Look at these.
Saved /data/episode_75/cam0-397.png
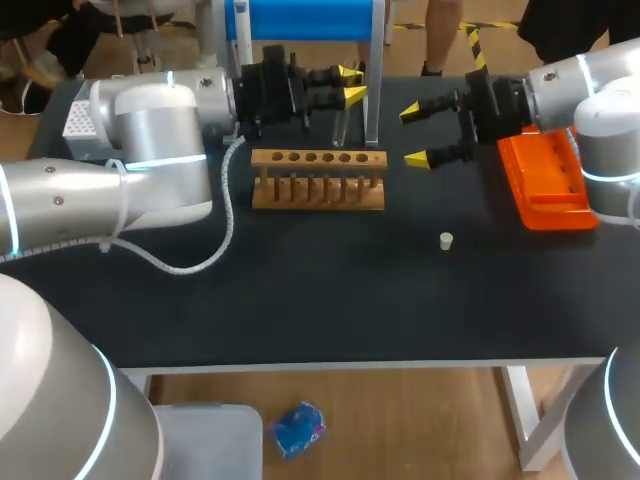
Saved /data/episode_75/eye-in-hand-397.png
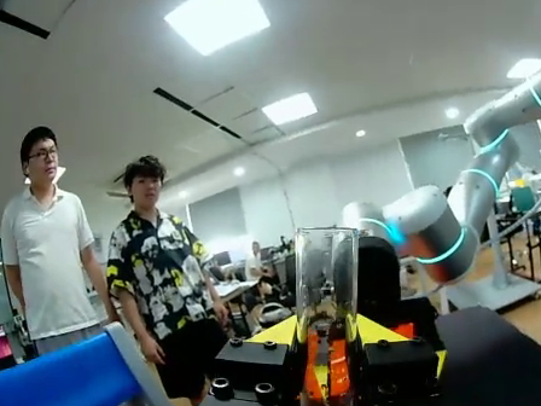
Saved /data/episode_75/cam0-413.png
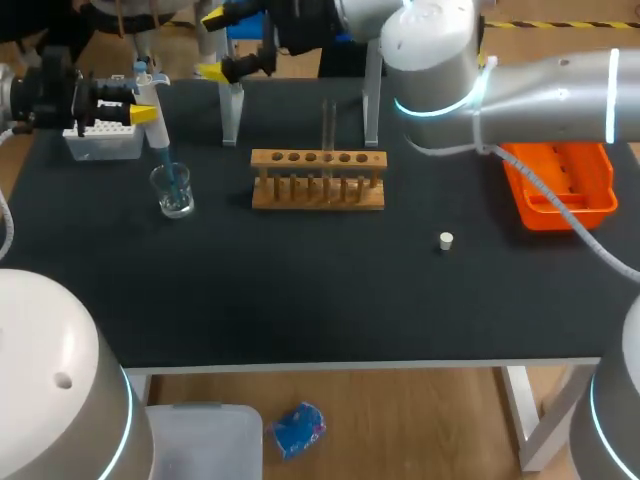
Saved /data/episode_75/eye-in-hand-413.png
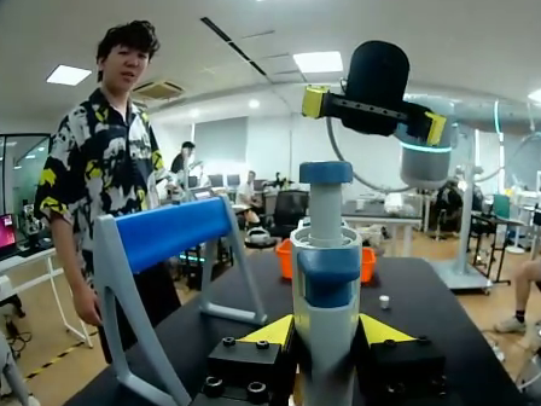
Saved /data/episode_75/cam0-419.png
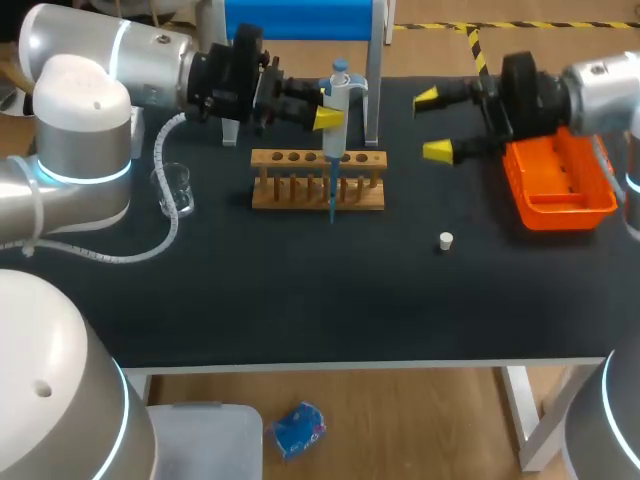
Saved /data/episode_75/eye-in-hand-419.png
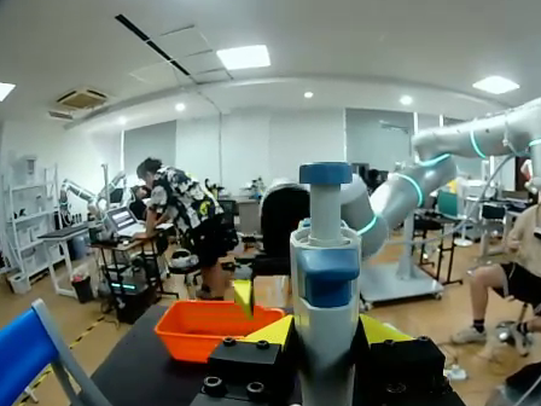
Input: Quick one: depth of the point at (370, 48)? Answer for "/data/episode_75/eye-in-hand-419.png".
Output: Approx. 2.51 m.
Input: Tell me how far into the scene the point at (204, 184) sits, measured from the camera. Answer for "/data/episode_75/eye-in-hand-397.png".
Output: Approx. 5.14 m.
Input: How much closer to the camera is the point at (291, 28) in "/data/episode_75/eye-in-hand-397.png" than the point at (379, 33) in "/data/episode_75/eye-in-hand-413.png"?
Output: 0.39 m.
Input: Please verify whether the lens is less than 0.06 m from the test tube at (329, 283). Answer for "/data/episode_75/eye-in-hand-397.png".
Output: No.
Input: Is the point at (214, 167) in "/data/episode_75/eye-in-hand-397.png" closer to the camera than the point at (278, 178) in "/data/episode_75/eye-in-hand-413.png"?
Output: Yes.
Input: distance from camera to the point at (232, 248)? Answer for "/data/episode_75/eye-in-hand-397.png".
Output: Approx. 6.00 m.
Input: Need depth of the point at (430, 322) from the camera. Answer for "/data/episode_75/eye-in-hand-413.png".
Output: Approx. 0.43 m.
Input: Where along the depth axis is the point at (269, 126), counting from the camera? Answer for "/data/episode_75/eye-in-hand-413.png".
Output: Approx. 5.83 m.
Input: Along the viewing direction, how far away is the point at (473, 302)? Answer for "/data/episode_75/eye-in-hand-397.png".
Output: Approx. 1.55 m.
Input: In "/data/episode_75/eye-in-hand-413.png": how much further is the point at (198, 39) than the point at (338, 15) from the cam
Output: Approx. 0.47 m.
